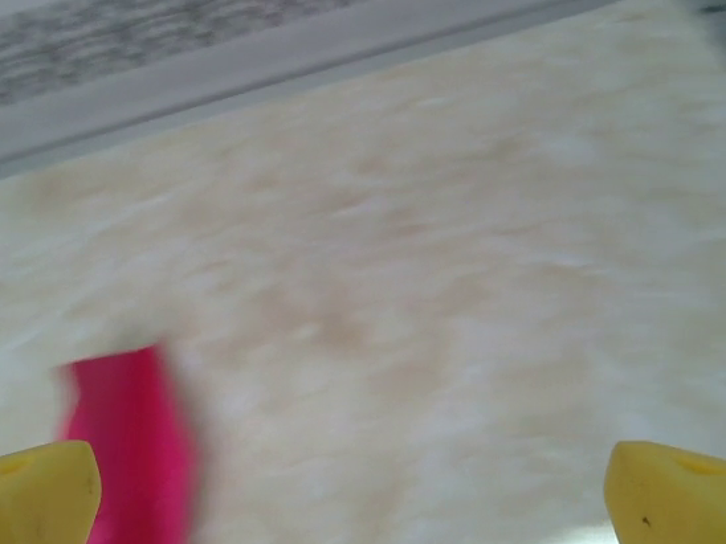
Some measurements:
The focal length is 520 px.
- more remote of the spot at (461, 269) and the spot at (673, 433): the spot at (461, 269)
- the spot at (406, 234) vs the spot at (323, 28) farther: the spot at (323, 28)
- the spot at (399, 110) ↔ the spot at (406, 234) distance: 0.115 m
